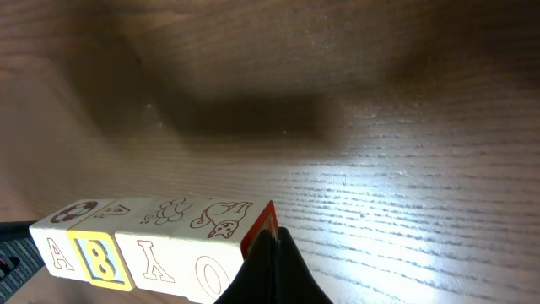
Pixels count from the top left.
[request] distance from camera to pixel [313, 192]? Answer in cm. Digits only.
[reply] 16.3
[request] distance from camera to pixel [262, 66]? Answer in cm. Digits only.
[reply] 15.7
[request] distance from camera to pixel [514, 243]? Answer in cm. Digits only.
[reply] 12.1
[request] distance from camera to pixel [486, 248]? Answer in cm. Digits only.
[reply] 12.7
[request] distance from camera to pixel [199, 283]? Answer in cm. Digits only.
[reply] 10.3
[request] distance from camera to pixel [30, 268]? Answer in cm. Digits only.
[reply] 14.3
